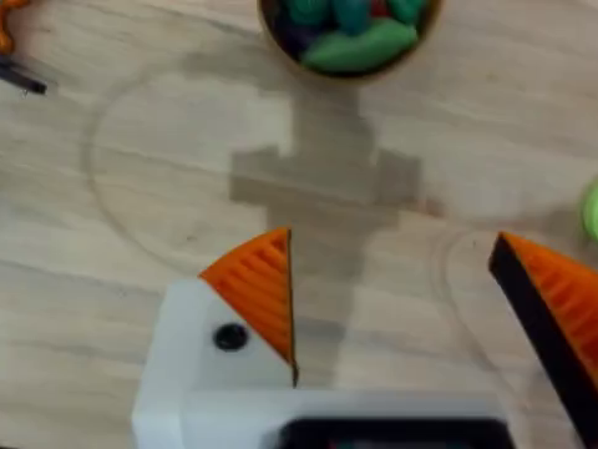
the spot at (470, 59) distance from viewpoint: 44 centimeters
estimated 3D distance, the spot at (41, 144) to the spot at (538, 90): 49 centimeters
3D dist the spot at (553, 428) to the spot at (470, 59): 43 centimeters
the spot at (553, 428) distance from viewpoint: 54 centimeters
